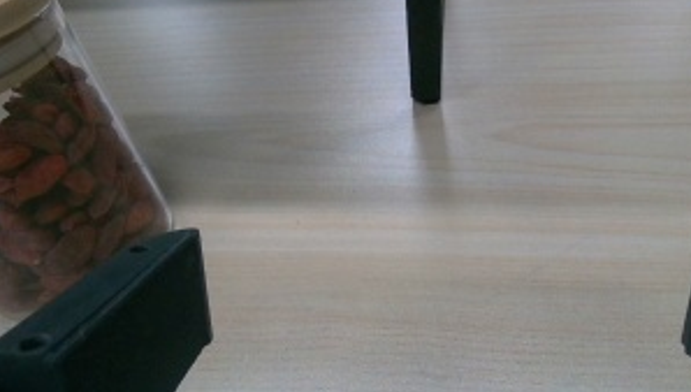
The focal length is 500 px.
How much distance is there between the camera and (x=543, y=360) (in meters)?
0.175

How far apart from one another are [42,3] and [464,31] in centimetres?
28.3

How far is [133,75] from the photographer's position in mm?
404

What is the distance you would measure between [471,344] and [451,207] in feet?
0.249

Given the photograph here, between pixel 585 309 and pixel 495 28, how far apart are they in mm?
254

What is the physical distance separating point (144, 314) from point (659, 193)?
23.1 cm

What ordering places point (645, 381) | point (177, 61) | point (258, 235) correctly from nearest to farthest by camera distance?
point (645, 381), point (258, 235), point (177, 61)

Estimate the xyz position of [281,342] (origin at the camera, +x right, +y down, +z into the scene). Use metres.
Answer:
(-0.025, 0.058, 0.202)

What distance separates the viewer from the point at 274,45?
0.408 m

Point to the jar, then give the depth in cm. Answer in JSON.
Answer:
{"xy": [12, 165], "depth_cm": 18.4}

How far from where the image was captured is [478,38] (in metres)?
0.367

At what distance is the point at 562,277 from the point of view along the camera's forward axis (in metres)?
0.200

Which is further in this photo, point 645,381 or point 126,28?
point 126,28

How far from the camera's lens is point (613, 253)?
0.667ft

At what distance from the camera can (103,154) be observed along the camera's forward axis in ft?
0.675

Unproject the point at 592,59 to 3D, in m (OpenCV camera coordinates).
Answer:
(0.166, -0.092, 0.326)

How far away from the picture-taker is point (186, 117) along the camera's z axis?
1.131ft

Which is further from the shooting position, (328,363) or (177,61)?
(177,61)
